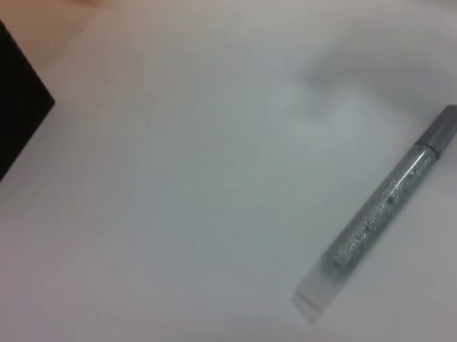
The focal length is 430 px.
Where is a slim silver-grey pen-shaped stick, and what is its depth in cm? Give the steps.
Location: (378, 214)
Endpoints: (367, 201), (391, 220)
Span in the image = √((391 − 367)² + (220 − 201)²) = 31 px
Real span ≈ 1.4 cm
Distance = focal length × real span ÷ span in the image = 430 × 1.4 ÷ 31 = 19.4 cm
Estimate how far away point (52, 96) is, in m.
0.249
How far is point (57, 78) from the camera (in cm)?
25.4
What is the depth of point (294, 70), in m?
0.256
